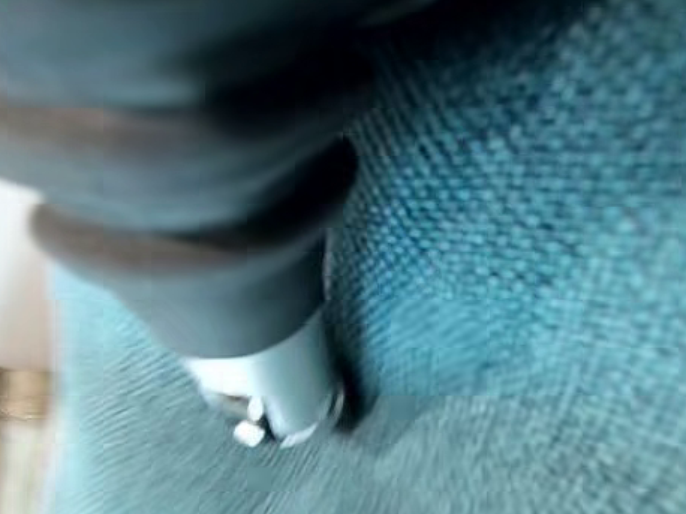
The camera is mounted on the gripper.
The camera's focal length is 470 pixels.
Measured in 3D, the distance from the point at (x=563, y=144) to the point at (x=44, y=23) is fifty-nine millimetres.
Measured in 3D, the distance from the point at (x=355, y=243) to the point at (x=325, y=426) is thirty-nine millimetres.
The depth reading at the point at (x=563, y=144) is sixty-three millimetres.
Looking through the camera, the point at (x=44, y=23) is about forty-four millimetres away.
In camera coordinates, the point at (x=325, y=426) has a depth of ninety-two millimetres.
